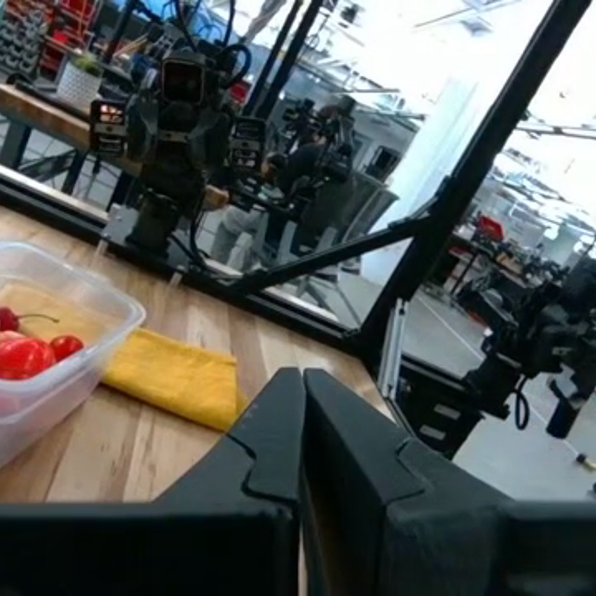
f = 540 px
Question: What is the current distance between the fingertips and the red tomato-like fruit seen at (14, 361)?
Answer: That's about 27.2cm.

